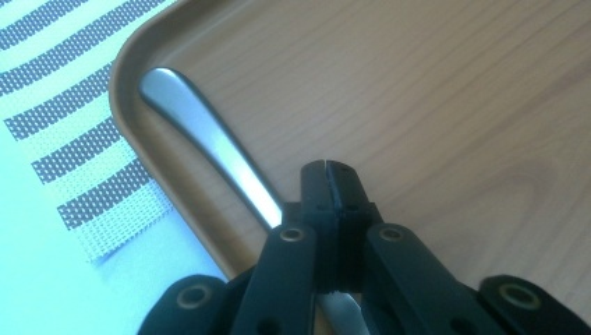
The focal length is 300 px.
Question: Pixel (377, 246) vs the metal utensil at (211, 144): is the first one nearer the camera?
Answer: yes

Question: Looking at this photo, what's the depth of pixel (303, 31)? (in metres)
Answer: 0.130 m or so.

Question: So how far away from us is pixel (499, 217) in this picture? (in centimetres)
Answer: 11.2 cm from the camera.

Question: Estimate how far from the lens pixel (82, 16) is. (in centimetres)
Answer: Depth: 13.6 cm.

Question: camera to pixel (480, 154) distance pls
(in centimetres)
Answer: That's 11.8 cm.

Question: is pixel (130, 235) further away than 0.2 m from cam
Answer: no

